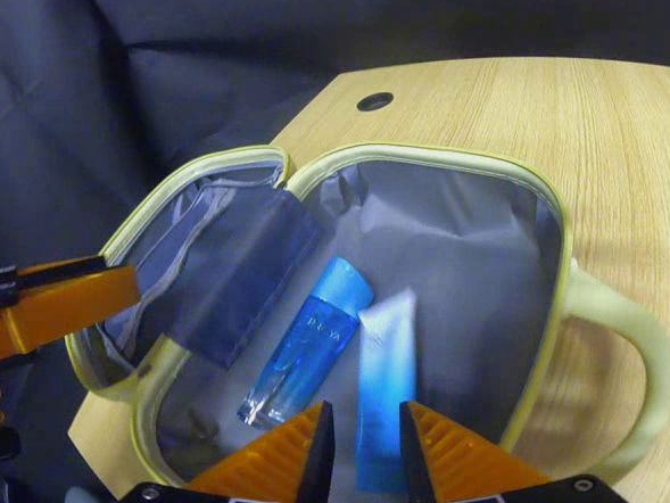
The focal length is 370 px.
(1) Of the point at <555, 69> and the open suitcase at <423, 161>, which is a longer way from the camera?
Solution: The more distant is the point at <555, 69>.
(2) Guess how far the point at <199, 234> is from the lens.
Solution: Estimated at 34.7 cm.
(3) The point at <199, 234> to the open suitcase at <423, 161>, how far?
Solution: Best guess: 22.8 cm.
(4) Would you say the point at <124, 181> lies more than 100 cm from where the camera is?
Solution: no
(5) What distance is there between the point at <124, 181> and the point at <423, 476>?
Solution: About 72.3 cm, straight-line.
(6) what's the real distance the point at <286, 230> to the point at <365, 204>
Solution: About 8.0 cm, straight-line.
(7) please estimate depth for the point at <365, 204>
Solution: It's 31.9 cm away.
